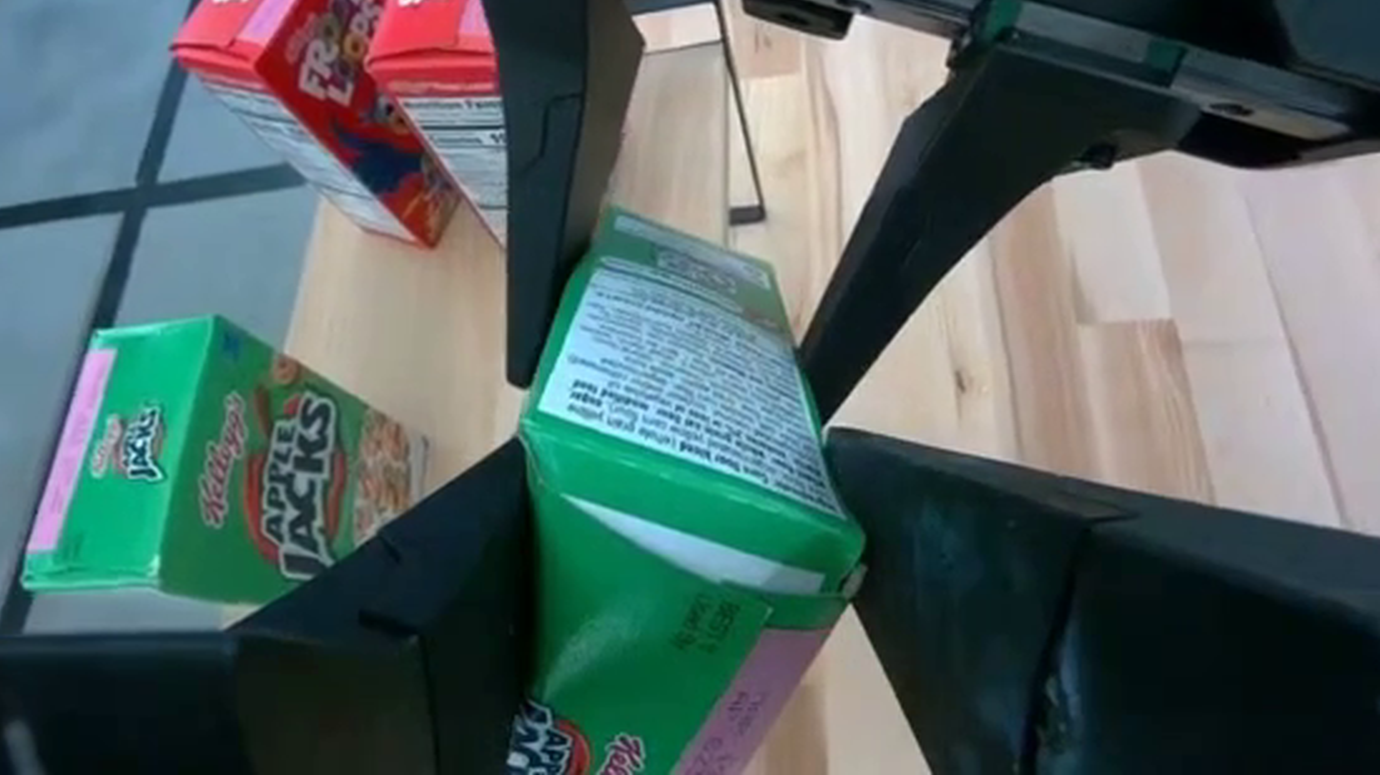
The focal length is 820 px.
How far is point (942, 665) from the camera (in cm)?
7.6
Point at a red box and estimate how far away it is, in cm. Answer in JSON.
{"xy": [435, 68], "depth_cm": 23.8}
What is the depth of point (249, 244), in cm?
180.9
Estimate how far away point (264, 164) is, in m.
1.902
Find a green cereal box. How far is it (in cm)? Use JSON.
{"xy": [696, 570], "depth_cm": 8.9}
